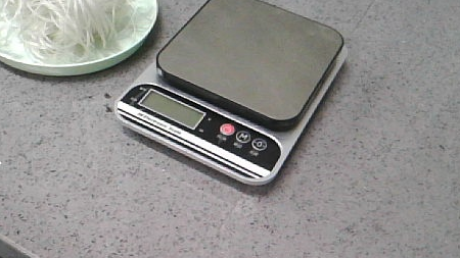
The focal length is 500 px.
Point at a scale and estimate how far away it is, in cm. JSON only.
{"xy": [231, 92], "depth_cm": 41.8}
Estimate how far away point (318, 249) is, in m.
0.376
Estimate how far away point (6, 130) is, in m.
0.423
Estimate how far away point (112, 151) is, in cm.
41.8
